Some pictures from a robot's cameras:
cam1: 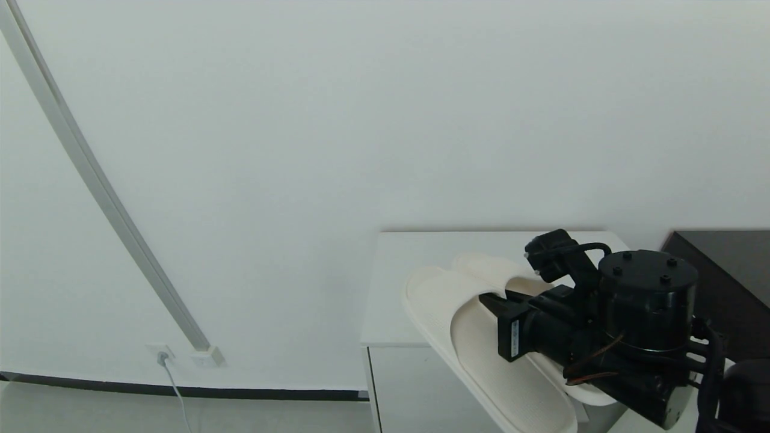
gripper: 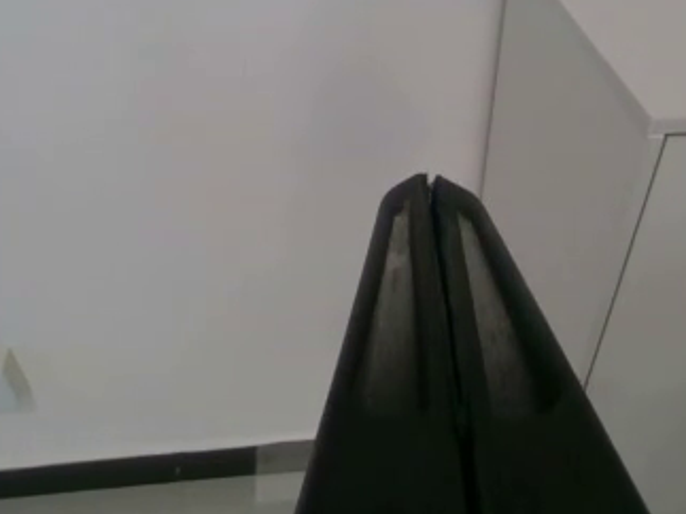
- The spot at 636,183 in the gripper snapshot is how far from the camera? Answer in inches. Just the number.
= 14.6
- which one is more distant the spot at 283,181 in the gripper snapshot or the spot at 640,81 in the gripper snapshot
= spot at 283,181 in the gripper snapshot
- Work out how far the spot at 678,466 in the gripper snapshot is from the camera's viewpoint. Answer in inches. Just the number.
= 23.3
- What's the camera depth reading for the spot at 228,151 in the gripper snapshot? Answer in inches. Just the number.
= 26.6
